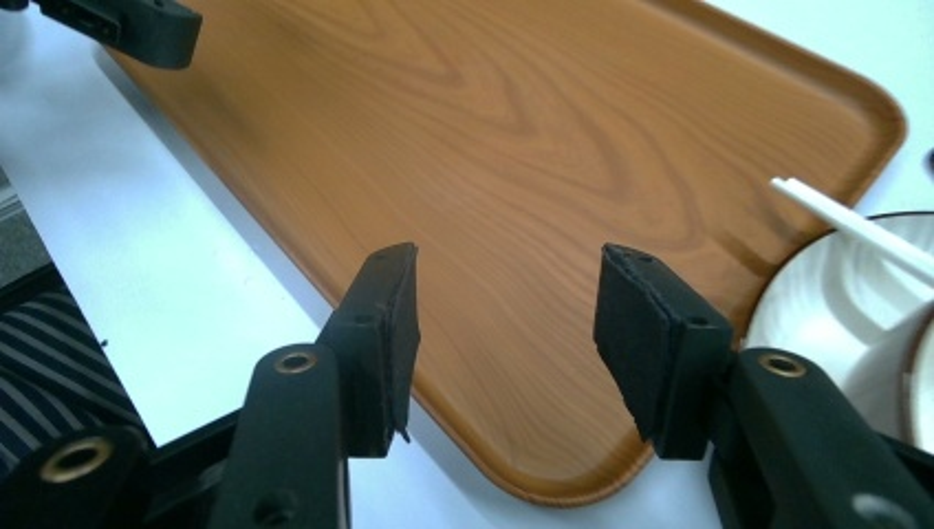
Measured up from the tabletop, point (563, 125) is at 0 mm.
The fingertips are 70 mm off the tabletop.
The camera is 170 mm above the tabletop.
